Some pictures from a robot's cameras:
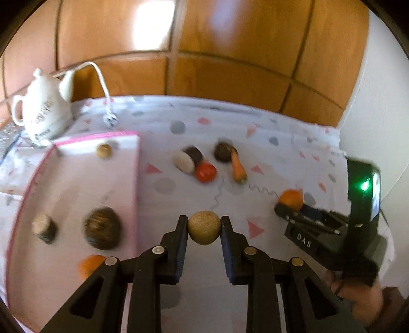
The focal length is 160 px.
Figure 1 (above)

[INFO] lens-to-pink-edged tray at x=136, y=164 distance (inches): 7
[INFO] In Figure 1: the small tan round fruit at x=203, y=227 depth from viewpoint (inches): 4
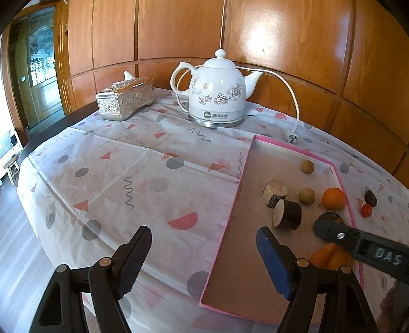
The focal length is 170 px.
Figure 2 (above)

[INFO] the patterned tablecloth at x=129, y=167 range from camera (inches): 11
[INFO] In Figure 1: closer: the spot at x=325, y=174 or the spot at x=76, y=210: spot at x=76, y=210
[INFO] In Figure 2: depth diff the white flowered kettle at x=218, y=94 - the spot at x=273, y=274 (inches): 11
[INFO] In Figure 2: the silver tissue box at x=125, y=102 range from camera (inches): 16
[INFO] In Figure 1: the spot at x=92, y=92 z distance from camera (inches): 13
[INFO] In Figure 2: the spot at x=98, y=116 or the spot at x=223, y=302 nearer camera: spot at x=223, y=302
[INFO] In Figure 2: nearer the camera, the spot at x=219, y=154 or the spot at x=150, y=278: spot at x=150, y=278
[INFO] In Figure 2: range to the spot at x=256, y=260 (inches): 6
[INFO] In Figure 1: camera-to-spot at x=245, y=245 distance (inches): 3
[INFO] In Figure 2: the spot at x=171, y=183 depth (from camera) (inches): 10
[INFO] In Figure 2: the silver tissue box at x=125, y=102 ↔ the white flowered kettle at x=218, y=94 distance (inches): 11
